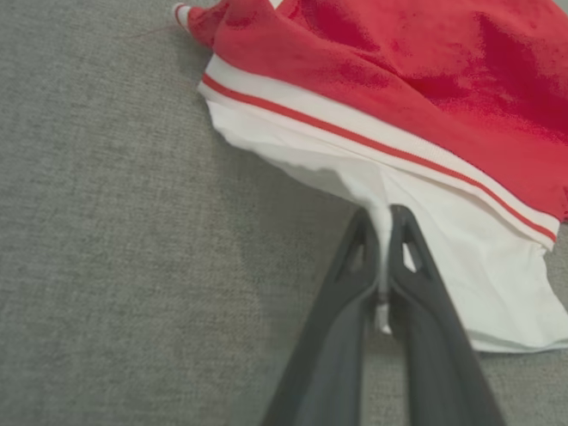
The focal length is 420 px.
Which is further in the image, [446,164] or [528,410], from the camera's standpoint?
[446,164]

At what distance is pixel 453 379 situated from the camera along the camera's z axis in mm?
60

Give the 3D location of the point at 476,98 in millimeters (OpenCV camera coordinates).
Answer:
(103, -62, 210)

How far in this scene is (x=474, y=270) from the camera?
15.4cm

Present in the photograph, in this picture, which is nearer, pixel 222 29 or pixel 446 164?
pixel 222 29

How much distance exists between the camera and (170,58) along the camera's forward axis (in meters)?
0.174

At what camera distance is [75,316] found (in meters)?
0.118

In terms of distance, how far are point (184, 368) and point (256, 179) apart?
6.5cm

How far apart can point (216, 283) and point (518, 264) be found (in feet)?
0.394

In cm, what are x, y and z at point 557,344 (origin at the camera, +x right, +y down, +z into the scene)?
(10.6, 5.3, 14.9)

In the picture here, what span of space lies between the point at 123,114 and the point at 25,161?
32 millimetres

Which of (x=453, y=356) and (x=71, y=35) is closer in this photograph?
(x=453, y=356)

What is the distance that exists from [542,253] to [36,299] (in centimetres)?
17.7

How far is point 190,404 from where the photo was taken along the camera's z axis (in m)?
0.115

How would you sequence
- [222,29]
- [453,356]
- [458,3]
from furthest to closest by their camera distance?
[458,3] → [222,29] → [453,356]

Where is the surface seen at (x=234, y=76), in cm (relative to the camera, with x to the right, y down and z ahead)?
(-1.8, -4.9, 15.6)

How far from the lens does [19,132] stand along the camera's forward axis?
0.139 metres

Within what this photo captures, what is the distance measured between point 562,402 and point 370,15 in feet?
0.594

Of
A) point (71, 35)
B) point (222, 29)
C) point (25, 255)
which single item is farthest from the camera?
point (71, 35)

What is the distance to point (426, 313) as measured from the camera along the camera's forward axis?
0.071 metres

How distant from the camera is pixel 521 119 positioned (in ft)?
0.716

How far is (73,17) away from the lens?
17.2 centimetres
